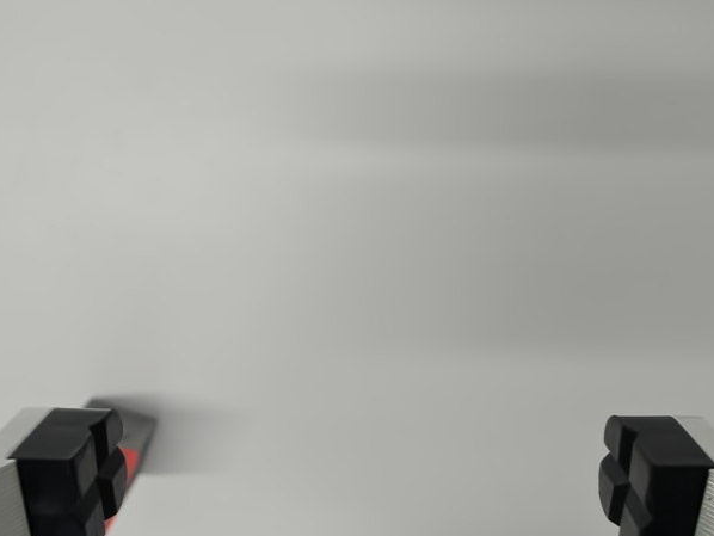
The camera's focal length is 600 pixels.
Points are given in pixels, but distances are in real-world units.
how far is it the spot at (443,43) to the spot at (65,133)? 27.1 cm.
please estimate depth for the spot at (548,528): 51.0 cm.
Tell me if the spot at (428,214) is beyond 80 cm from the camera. No.
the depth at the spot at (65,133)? 43.4 cm.
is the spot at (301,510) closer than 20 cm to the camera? No.
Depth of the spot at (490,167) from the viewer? 43.9 cm.
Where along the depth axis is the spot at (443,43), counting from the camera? 41.9 cm.
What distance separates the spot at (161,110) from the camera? 43.0 cm.
